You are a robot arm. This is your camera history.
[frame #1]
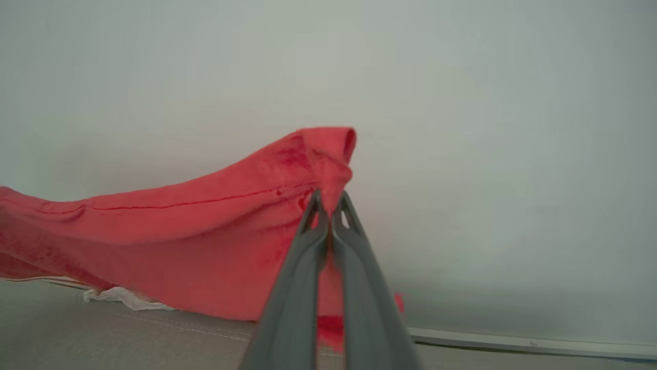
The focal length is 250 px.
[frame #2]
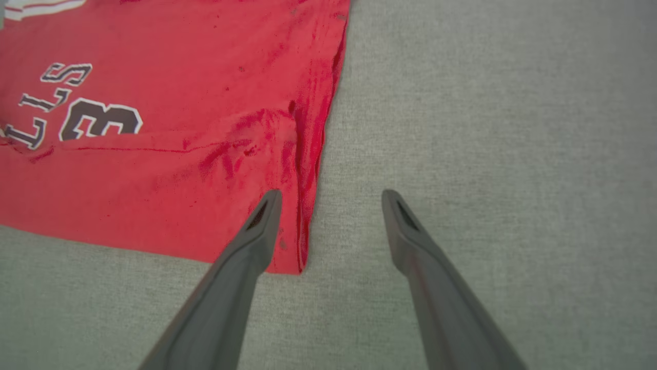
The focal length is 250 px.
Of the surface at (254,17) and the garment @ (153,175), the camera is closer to the garment @ (153,175).
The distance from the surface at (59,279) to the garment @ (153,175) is 10 centimeters.
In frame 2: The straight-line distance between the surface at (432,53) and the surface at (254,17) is 15 centimeters.
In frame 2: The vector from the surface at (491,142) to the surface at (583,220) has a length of 7 centimeters.
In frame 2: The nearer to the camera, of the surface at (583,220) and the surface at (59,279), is the surface at (583,220).
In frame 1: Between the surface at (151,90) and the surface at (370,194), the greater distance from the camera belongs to the surface at (151,90).
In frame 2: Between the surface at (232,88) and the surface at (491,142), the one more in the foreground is the surface at (491,142).
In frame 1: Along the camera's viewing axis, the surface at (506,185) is 26 centimeters out.
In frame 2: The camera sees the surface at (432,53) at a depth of 18 centimeters.
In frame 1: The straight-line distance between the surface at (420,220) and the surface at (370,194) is 7 centimeters.
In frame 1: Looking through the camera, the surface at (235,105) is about 32 centimeters away.
